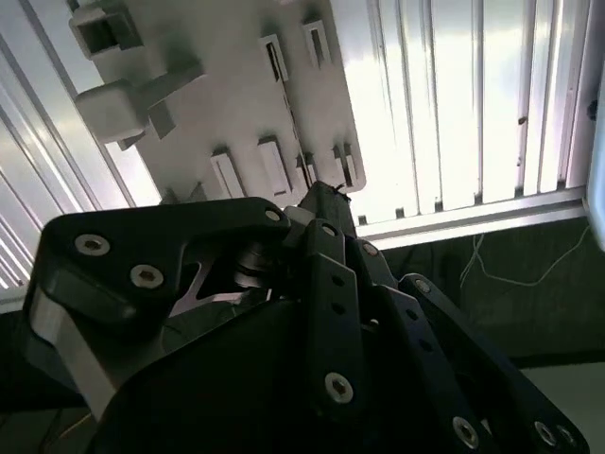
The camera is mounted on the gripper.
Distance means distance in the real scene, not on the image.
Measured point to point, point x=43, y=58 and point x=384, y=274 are 14.5 inches apart.
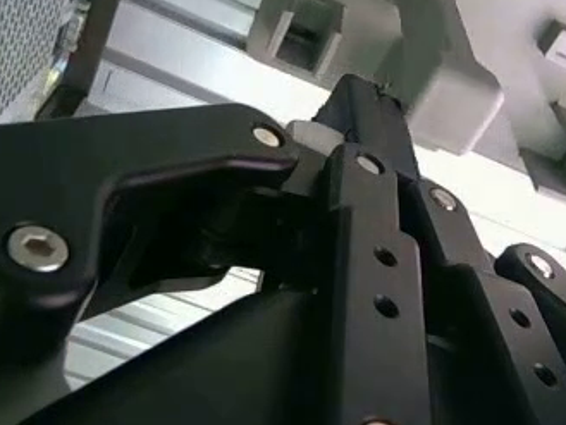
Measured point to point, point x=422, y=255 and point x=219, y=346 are 1.9 inches apart.
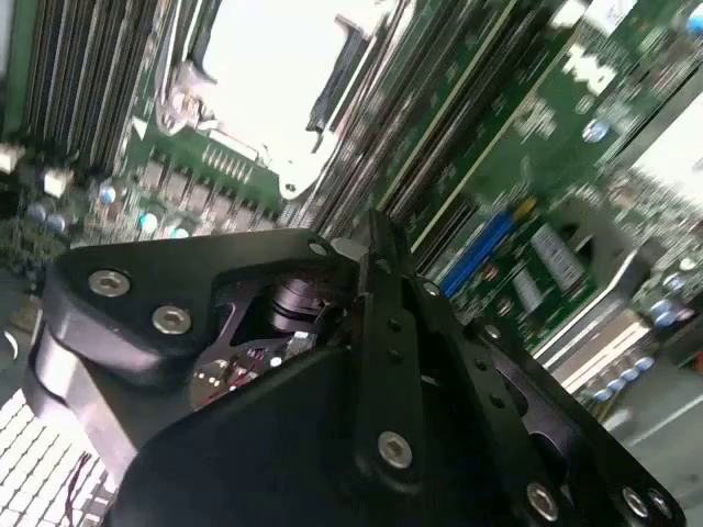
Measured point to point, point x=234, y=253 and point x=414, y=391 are 1.9 inches apart.
